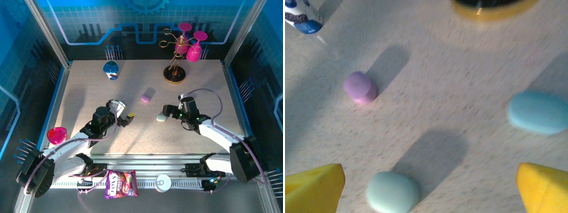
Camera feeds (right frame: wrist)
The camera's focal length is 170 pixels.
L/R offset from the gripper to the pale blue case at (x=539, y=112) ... right: 11.1 cm
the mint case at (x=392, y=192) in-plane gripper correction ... left: 3.9 cm, down: 9.0 cm
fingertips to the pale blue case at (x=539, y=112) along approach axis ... 8.5 cm
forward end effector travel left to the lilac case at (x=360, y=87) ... 18.0 cm
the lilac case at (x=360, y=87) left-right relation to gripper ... left
